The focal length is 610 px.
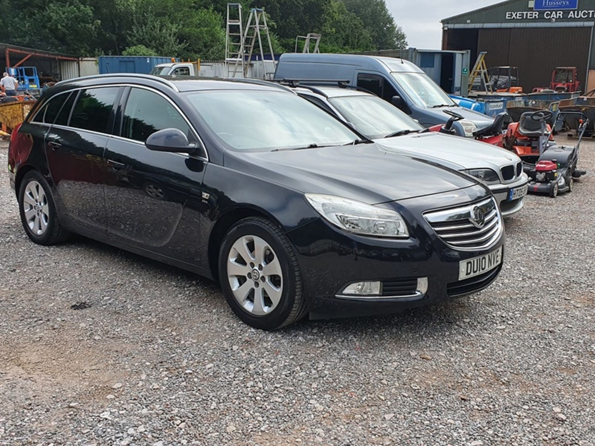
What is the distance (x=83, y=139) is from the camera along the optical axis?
526 cm

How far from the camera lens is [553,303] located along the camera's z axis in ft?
15.3

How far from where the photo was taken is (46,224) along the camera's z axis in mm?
5746

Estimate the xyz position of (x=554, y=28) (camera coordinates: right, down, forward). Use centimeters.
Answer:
(1517, -1148, 3570)

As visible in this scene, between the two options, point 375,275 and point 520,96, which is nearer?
point 375,275

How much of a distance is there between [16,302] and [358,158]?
8.84 feet

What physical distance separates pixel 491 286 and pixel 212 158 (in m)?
2.49

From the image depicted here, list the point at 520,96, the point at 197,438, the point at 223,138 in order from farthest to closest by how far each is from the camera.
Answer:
the point at 520,96
the point at 223,138
the point at 197,438

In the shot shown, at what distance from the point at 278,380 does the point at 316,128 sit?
2401 millimetres

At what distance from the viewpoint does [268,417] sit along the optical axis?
306 centimetres

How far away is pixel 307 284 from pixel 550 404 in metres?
1.49

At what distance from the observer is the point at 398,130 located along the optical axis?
25.8 feet

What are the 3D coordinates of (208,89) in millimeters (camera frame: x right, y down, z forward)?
(-719, -1077, 4961)

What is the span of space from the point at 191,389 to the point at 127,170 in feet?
6.94

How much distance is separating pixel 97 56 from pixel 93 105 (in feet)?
67.5

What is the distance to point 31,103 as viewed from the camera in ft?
52.1

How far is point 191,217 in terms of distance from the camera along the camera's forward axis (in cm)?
433

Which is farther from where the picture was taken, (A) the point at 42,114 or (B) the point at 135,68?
(B) the point at 135,68

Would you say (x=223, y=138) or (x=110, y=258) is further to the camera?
(x=110, y=258)

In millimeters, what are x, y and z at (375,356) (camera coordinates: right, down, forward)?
(470, 802, 3705)

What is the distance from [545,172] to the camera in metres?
8.79

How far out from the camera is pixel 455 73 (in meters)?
23.9

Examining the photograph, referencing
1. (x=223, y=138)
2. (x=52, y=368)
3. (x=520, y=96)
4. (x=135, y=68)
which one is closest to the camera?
(x=52, y=368)
